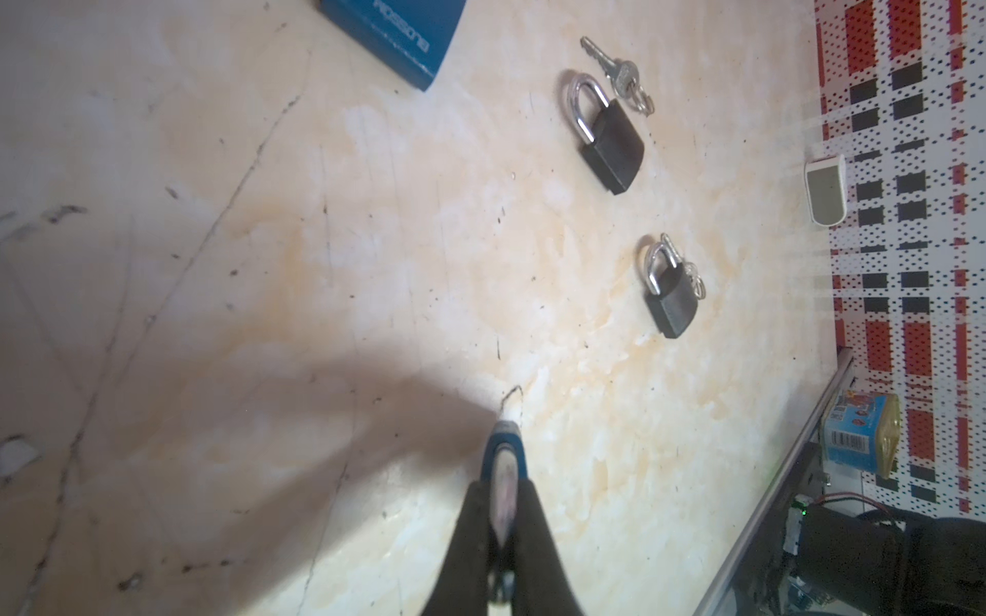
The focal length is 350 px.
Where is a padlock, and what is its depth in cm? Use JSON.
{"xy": [614, 146], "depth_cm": 16.5}
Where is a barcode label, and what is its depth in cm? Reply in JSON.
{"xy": [850, 441], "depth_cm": 37.4}
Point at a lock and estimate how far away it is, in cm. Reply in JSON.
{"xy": [676, 287], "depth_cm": 19.4}
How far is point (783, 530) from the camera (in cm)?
29.9
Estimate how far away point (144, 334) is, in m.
0.081
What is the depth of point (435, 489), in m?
0.124
